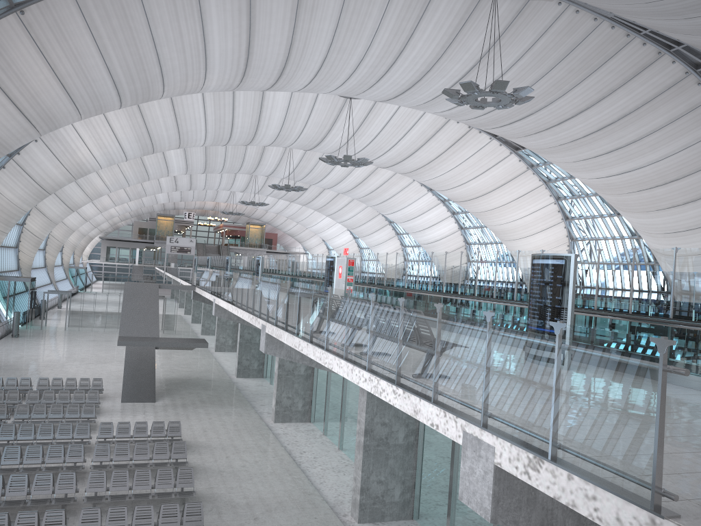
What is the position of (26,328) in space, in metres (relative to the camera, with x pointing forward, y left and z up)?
(48.25, 25.76, -5.20)

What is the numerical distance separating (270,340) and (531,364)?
1048cm

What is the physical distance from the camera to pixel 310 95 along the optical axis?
146 ft

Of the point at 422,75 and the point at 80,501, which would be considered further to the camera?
the point at 422,75

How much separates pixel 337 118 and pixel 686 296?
3906cm

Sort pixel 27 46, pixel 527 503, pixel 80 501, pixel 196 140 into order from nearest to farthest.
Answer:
pixel 527 503
pixel 80 501
pixel 27 46
pixel 196 140

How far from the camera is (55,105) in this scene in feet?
89.8

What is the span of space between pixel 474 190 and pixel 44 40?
39.0 m

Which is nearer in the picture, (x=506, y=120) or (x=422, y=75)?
(x=422, y=75)

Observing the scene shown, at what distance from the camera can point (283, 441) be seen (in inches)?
884

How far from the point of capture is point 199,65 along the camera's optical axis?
95.2 feet

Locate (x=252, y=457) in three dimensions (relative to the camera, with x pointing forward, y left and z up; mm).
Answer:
(20052, 3222, -6410)

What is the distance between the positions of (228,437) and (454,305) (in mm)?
10948

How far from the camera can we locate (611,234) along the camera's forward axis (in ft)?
167

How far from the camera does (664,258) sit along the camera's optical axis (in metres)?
11.4

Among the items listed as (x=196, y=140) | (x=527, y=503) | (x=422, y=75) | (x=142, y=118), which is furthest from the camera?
(x=196, y=140)

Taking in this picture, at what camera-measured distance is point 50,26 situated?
23.7 m

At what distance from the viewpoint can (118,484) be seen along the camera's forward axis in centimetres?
1582

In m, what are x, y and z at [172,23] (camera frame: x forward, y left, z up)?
(25.80, 7.58, 10.17)

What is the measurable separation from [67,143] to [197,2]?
2128cm

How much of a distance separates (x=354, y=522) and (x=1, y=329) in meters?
37.1

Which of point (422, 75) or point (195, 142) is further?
point (195, 142)

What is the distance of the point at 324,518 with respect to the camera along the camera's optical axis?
50.9ft
